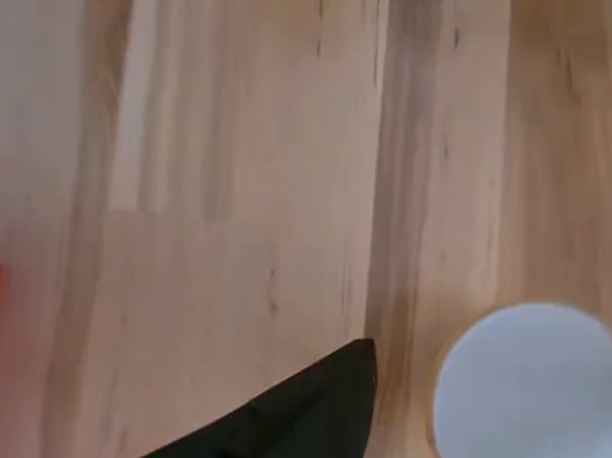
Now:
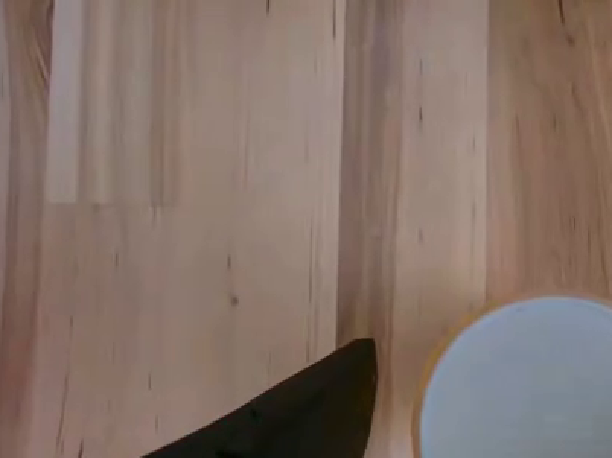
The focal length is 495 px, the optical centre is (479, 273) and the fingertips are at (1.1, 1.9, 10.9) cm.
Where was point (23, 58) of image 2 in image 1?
[95, 76]
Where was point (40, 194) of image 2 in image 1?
[103, 199]
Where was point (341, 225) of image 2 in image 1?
[373, 245]
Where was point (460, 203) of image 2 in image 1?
[477, 230]
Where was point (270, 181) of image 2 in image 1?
[312, 203]
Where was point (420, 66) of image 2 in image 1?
[448, 111]
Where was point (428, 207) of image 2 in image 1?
[449, 232]
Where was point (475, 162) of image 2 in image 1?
[492, 195]
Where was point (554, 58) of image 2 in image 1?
[562, 114]
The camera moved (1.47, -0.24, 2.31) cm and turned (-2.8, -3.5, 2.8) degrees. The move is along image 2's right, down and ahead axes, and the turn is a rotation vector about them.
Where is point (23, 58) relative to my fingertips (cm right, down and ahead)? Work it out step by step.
Match in image 1: (95, 76)
Lens distortion: small
Without the rotation = (95, 76) rotated by (2.8, 3.5, -2.8) degrees = (125, 75)
Parallax in x = 125 - 23 = 102 px
Pixels from centre = 125 - 479 = -354 px
Depth = (focal length · move right - pixels from centre · move ahead) / parallax = (495 · 1.47 - (-354) · 2.31) / 102 = (727.65 - (-817.74)) / 102 = 1545.39 / 102 = 15.2 cm
Right of the camera ≈ -14.2 cm
Down from the camera ≈ -6.7 cm
From the fingertips = (right, down, depth) - fingertips = (-14.2, -6.7, 15.2) - (1.1, 1.9, 10.9) = (-15.3, -8.6, 4.3) cm
Would closing now pinch that exact spot? no
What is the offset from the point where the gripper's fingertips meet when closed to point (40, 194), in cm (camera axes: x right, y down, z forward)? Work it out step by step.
Match in image 1: (103, 199)
Lens distortion: small
Without the rotation = (103, 199) rotated by (2.8, 3.5, -2.8) degrees = (143, 195)
Parallax in x = 143 - 40 = 103 px
Pixels from centre = 143 - 479 = -336 px
Depth = (focal length · move right - pixels from centre · move ahead) / parallax = (495 · 1.47 - (-336) · 2.31) / 103 = (727.65 - (-776.16)) / 103 = 1503.81 / 103 = 14.6 cm
Right of the camera ≈ -13.1 cm
Down from the camera ≈ -2.4 cm
From the fingertips = (right, down, depth) - fingertips = (-13.1, -2.4, 14.6) - (1.1, 1.9, 10.9) = (-14.2, -4.3, 3.7) cm
Would closing now pinch that exact spot? no
